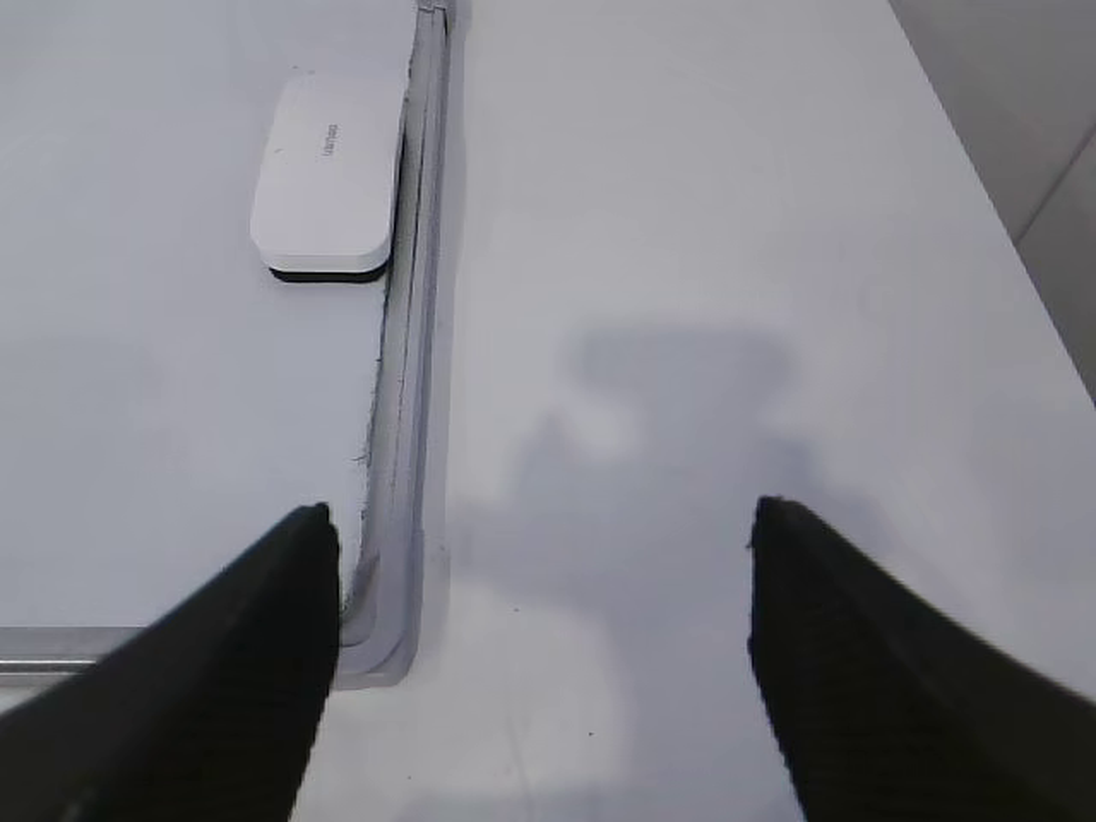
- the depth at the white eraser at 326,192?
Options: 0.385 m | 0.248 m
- 0.385 m
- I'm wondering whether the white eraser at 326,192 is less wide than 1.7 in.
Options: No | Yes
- No
